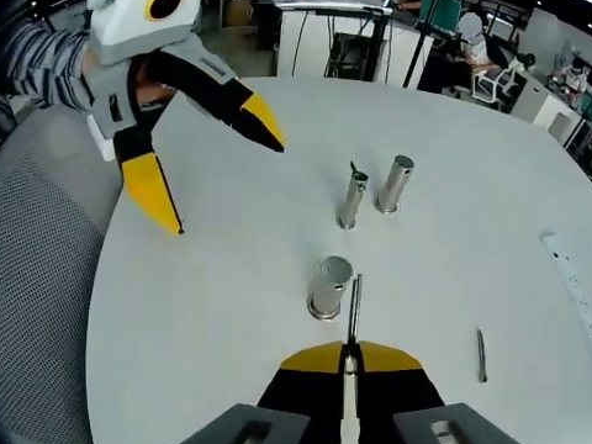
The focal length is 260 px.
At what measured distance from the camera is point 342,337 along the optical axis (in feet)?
0.609

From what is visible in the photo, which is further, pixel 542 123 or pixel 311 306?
pixel 542 123

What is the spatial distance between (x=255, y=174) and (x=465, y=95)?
232.5 cm

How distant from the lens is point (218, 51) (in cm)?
286.7

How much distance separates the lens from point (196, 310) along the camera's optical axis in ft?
0.638

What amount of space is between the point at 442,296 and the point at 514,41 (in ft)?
20.134

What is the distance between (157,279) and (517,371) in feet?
1.150

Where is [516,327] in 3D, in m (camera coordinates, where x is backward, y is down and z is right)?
(-0.180, 0.110, 0.221)

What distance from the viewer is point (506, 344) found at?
170 millimetres

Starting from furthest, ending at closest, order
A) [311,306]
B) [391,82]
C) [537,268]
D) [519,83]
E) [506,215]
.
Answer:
[519,83], [391,82], [506,215], [537,268], [311,306]

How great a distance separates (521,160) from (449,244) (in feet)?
1.203

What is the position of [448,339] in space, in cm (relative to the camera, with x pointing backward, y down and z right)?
(-18.0, 10.3, 12.8)

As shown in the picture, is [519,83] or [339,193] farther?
[519,83]

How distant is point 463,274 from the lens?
22.1 centimetres

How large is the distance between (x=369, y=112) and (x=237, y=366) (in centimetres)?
41.4

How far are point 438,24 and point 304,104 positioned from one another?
152.9 cm

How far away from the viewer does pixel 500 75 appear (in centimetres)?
149.0

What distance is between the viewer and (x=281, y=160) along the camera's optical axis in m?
0.310

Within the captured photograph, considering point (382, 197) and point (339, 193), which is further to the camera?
point (339, 193)

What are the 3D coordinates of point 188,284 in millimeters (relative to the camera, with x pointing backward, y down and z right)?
(-208, 52, -95)

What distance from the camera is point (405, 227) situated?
0.256 m

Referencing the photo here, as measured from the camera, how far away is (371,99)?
44.6 centimetres

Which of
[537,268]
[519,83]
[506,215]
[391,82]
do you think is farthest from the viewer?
[519,83]
